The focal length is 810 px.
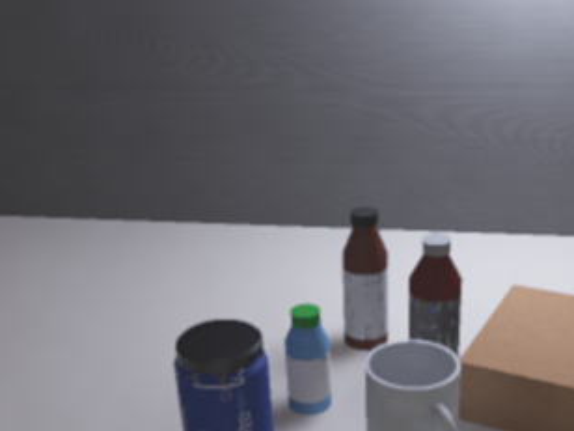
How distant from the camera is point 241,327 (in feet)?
2.35

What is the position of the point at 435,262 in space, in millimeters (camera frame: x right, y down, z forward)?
(152, 48, 832)

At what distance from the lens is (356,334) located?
0.91 m

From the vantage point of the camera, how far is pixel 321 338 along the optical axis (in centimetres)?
78.5

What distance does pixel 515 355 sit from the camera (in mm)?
767

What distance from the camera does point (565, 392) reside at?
716 millimetres

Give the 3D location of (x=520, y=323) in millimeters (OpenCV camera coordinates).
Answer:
(240, 111, 824)

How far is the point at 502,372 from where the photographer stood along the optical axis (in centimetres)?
74.2

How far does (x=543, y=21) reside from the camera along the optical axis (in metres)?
1.10

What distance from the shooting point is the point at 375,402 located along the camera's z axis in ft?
2.23

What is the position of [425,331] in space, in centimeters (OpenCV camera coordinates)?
(14.6, 12.2, 84.8)

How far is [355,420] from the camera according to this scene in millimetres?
792
